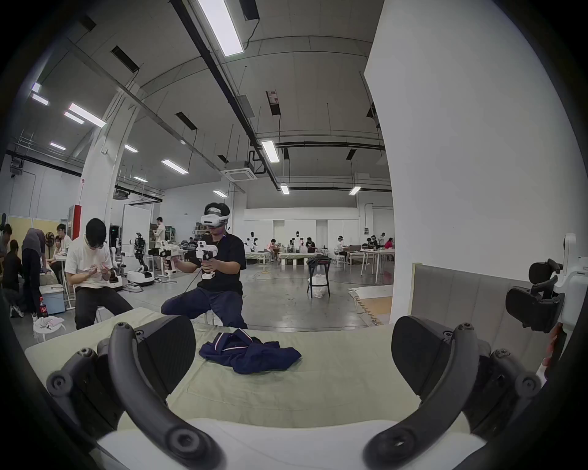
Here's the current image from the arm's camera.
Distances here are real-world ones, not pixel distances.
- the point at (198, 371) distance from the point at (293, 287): 3.4m
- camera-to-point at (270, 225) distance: 9.2m
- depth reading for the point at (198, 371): 0.5m
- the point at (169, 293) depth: 2.7m
